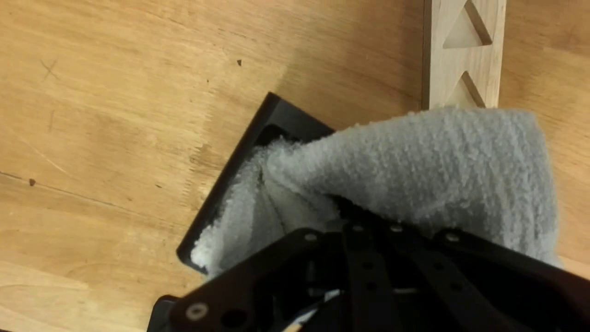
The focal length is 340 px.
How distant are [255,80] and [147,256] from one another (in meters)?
0.18

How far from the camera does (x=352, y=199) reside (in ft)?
0.49

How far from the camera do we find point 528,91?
0.26 meters

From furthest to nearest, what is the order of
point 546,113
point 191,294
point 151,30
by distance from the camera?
point 546,113 → point 151,30 → point 191,294

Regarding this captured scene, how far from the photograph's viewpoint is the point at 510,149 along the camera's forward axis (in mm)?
124

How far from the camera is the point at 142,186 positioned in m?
0.28

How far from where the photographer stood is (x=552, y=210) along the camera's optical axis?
12.4 cm

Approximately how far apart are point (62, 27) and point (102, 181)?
0.12 metres

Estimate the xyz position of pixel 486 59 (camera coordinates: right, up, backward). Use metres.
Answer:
(0.137, 0.078, -0.244)

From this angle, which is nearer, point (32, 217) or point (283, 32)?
point (283, 32)

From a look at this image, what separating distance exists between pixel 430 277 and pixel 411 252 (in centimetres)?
1.3

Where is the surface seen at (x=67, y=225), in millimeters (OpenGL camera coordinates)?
(-192, -48, -283)

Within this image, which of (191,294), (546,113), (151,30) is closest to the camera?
(191,294)

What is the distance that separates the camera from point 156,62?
0.25m

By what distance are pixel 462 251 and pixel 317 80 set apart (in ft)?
0.58

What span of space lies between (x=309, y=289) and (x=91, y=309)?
275 millimetres

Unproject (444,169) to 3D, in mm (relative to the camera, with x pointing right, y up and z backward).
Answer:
(56, -1, -129)

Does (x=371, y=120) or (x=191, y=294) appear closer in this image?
(x=191, y=294)

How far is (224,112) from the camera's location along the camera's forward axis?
0.26 meters

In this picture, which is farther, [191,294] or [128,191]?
[128,191]

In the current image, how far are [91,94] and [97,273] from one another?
0.15 meters

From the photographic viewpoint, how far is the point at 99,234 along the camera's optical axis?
11.27 inches

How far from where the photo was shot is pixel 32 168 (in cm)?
27.1
